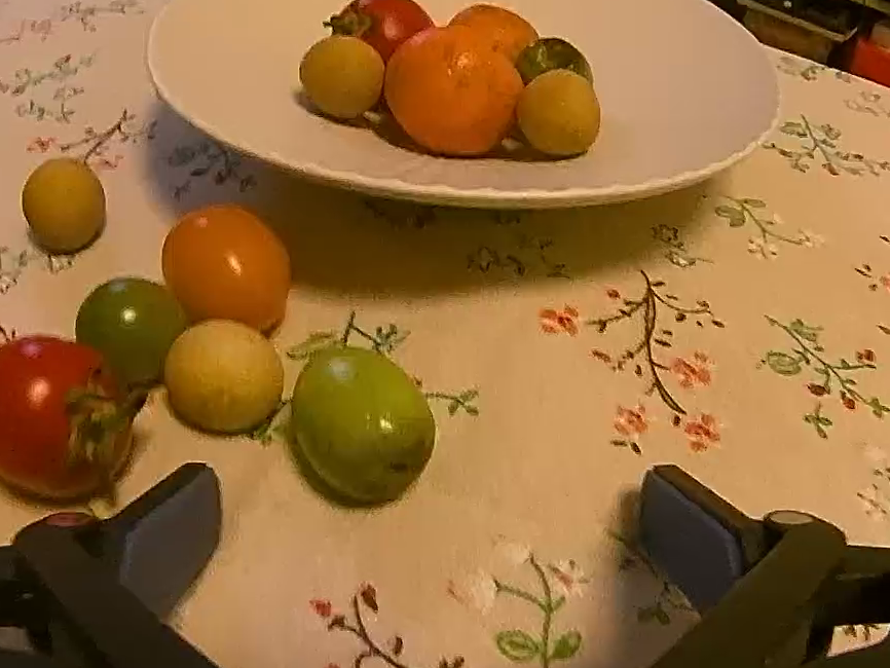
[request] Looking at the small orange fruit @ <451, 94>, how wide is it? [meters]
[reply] 0.042 meters
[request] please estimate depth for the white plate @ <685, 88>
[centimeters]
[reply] 25.1 centimeters
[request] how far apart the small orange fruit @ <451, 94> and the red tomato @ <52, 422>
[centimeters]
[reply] 14.5 centimeters
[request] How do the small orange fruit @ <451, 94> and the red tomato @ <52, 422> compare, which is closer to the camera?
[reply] the red tomato
